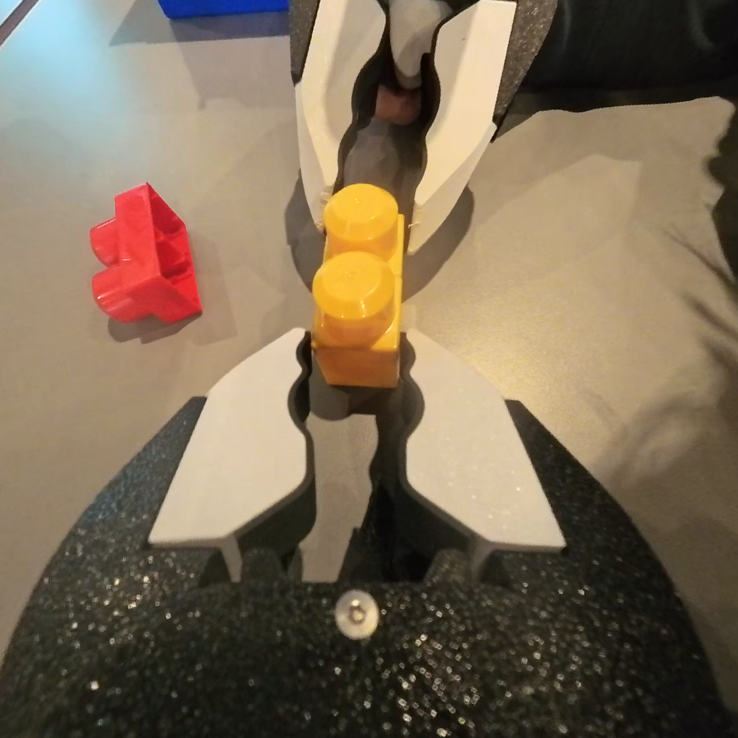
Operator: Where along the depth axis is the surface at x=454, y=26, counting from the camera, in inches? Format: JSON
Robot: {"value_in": 5.3}
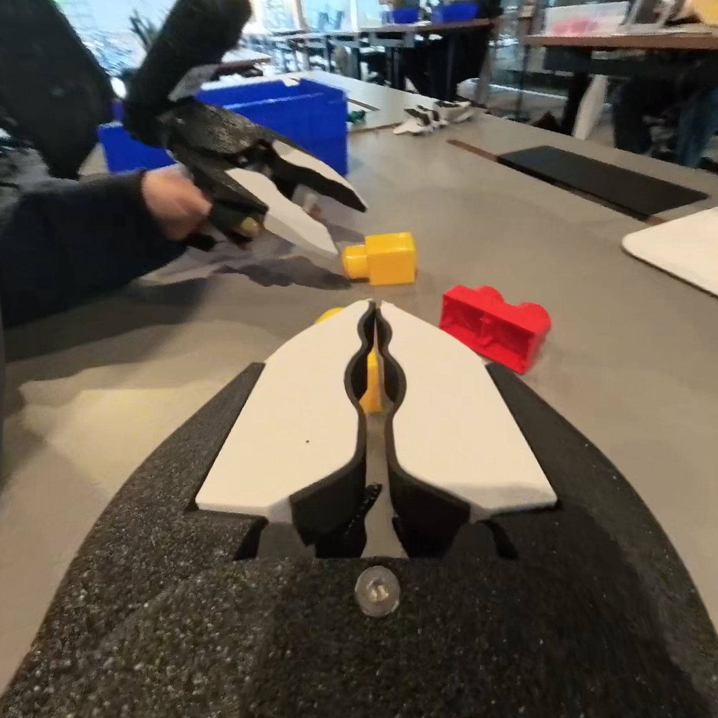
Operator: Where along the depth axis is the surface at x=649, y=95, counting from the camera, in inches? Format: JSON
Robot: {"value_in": 61.5}
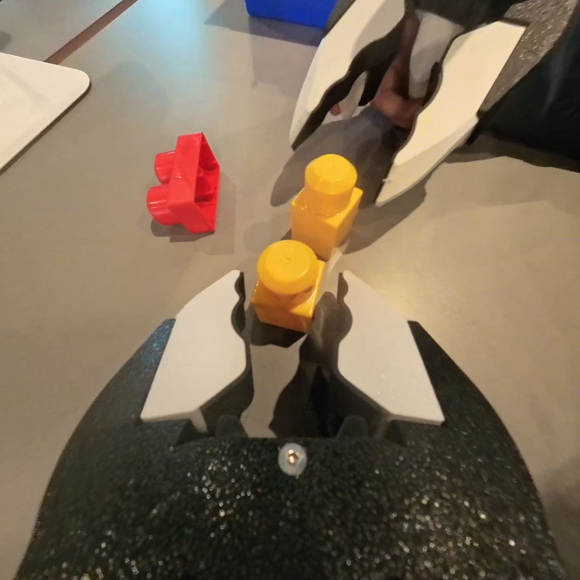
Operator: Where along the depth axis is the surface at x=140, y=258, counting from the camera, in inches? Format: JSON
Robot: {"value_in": 6.8}
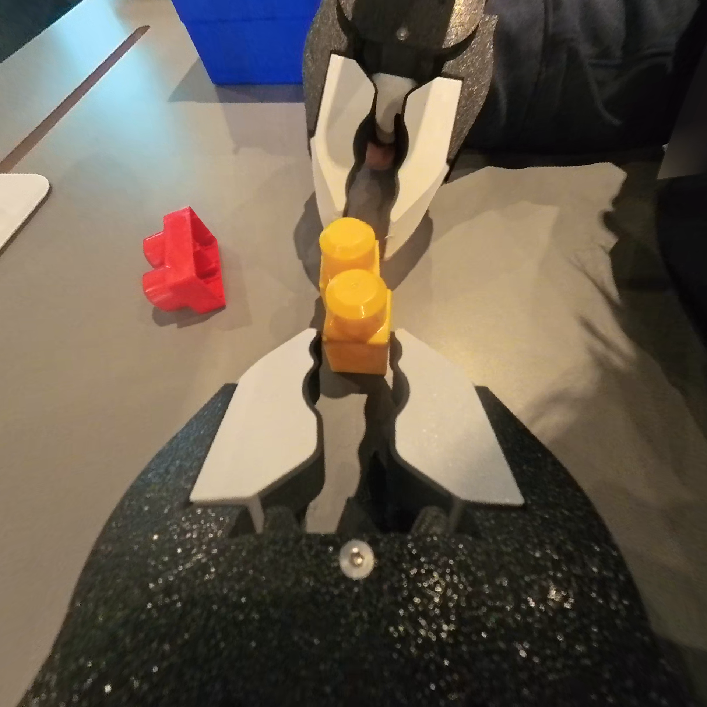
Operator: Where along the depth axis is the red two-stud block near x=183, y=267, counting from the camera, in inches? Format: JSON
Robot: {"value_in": 6.7}
